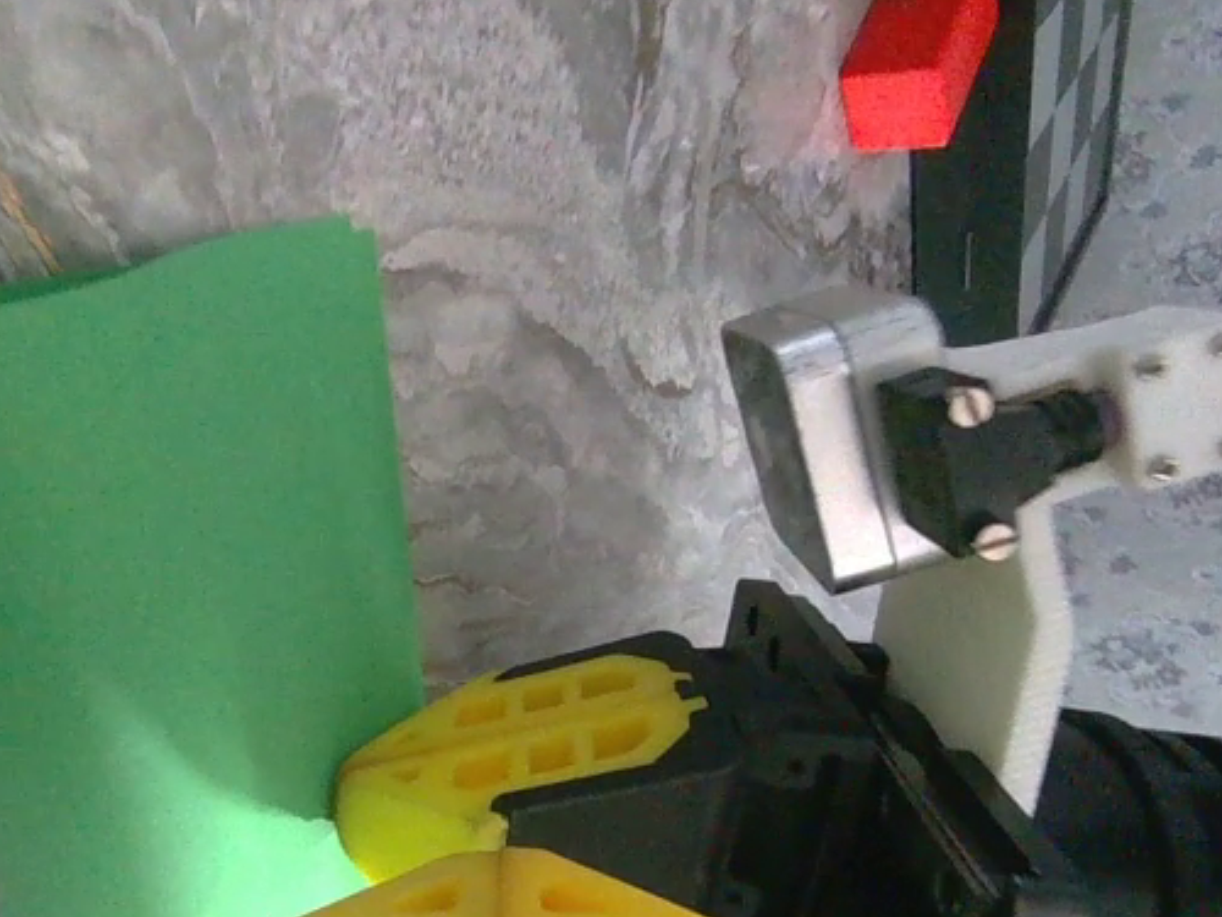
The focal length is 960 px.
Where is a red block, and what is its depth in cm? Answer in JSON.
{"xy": [915, 57], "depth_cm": 28.4}
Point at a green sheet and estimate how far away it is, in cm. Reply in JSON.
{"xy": [120, 482], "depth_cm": 11.6}
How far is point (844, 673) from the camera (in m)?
0.17
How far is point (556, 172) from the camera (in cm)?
19.2
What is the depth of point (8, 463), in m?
0.10
